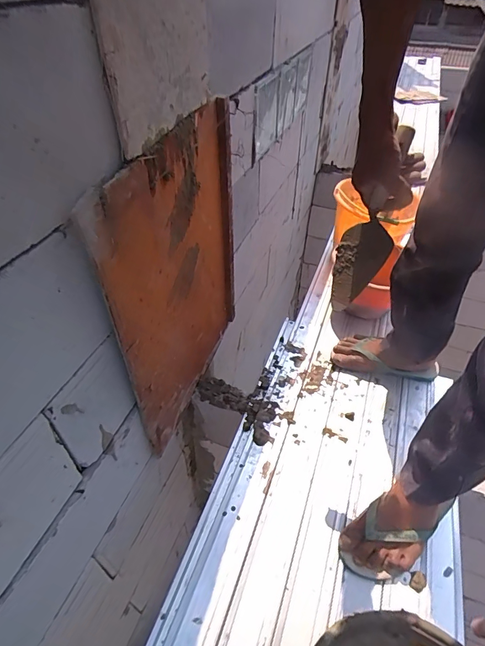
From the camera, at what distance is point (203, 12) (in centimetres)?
59.1

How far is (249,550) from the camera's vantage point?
68.9 centimetres

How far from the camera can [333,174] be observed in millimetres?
1939

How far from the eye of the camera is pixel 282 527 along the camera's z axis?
2.363 feet

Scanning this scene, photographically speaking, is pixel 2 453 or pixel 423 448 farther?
pixel 423 448

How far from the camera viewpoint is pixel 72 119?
0.421m

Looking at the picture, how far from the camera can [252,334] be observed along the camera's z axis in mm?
1565

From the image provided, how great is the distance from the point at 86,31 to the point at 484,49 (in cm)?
49.6

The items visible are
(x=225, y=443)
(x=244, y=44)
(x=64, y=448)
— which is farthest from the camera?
(x=225, y=443)

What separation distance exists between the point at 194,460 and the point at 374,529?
686 mm

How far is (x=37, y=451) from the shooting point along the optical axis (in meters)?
0.515

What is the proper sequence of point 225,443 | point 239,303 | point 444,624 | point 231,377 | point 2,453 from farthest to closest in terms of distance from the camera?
point 231,377 → point 239,303 → point 225,443 → point 444,624 → point 2,453

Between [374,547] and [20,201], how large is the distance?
29.07 inches

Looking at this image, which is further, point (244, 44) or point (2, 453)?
point (244, 44)

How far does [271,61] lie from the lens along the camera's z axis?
94.6 centimetres

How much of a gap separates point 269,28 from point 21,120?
771 millimetres

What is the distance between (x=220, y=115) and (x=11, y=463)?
2.246 ft

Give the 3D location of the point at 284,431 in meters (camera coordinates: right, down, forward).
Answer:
(0.094, 0.245, 0.855)

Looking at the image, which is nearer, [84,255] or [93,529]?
[84,255]

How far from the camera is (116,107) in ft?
1.489

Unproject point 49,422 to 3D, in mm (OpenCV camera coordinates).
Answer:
(-266, 136, 522)

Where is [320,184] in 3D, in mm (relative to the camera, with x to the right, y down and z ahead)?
(404, -720, 1975)

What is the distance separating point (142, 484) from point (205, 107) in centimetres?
80.5
